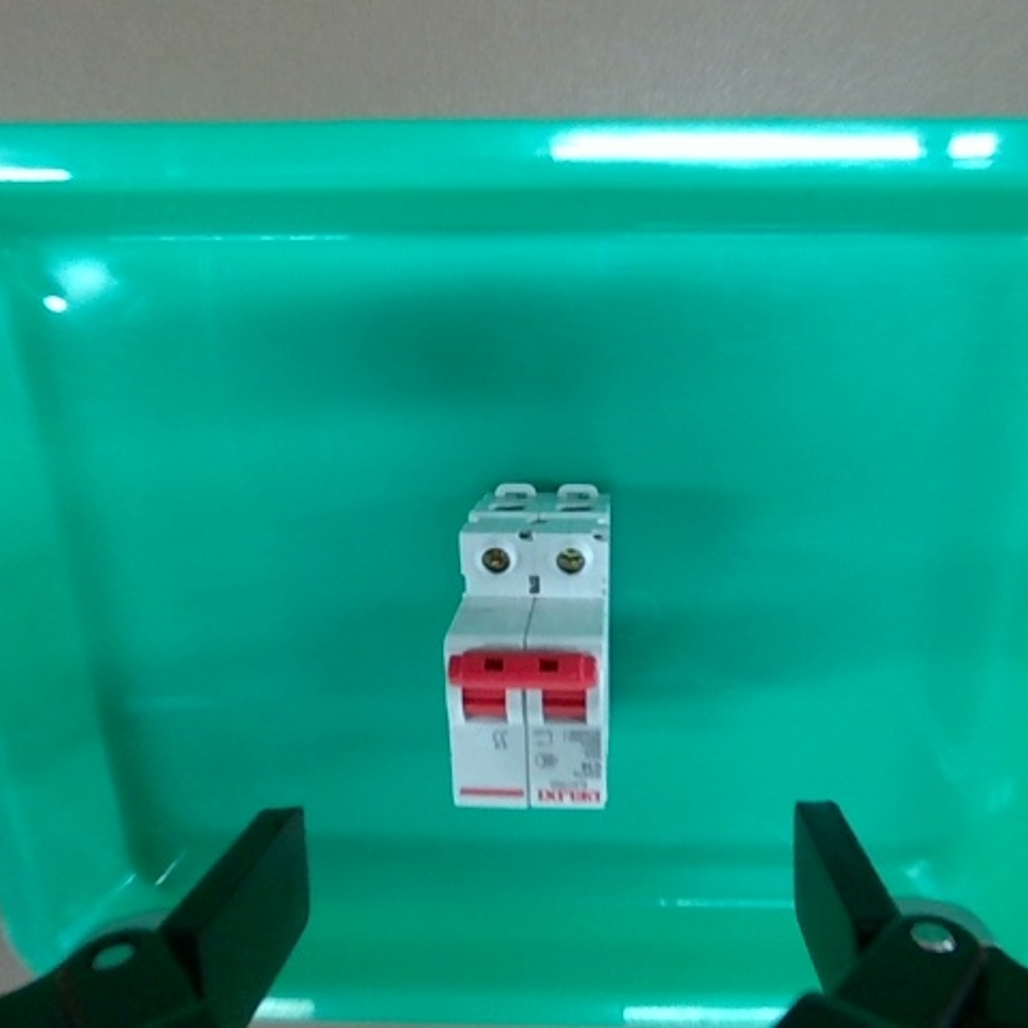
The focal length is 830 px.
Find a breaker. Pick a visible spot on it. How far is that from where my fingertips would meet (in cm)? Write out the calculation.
Where the fingertips would meet: at (550, 819), depth: about 16.4 cm
Breaker: at (525, 652), depth: about 18.2 cm
Forward = object depth - fingertip depth = 18.2 - 16.4 = 1.8 cm
Right of the fingertips: about -0.7 cm
Down from the fingertips: about -3.0 cm
Total distance = sqrt(forward^2 + right^2 + down^2) = sqrt(1.8^2 + (-0.7)^2 + (-3.0)^2) = 3.6 cm
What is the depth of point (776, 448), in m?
0.230
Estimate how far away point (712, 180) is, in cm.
18.6
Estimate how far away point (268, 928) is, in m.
0.132
